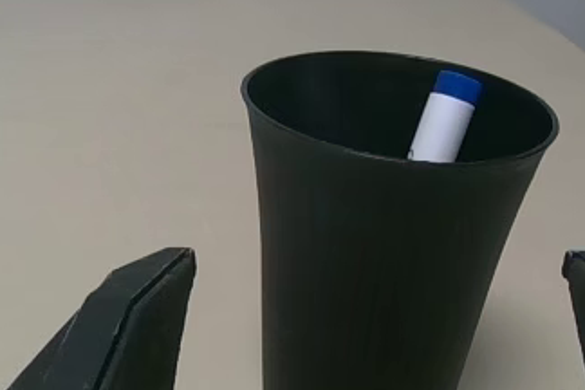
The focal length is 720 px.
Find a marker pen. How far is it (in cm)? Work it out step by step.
Location: (445, 114)
Endpoints: (422, 111), (466, 127)
Size in the image = √((466 - 422)² + (127 - 111)²) = 47 px
True size ≈ 1.4 cm
Depth = focal length × true size / size in the image = 720 × 1.4 / 47 = 21.4 cm
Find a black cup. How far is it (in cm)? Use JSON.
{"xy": [392, 262], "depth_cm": 16.9}
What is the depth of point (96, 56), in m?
0.572
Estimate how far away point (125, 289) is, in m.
0.102
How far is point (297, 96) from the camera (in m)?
0.213
